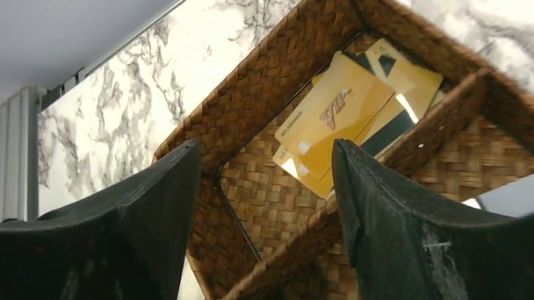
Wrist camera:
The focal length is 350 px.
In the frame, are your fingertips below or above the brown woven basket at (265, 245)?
above
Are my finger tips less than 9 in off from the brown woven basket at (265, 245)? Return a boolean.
true
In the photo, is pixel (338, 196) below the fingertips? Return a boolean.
true
